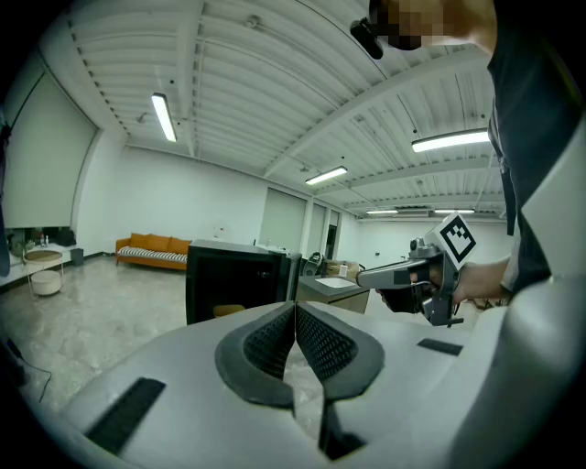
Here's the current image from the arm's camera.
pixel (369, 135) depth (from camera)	6.2 ft
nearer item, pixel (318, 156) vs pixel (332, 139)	Pixel (332, 139)
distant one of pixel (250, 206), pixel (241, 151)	Pixel (250, 206)
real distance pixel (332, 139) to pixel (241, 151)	7.0 ft
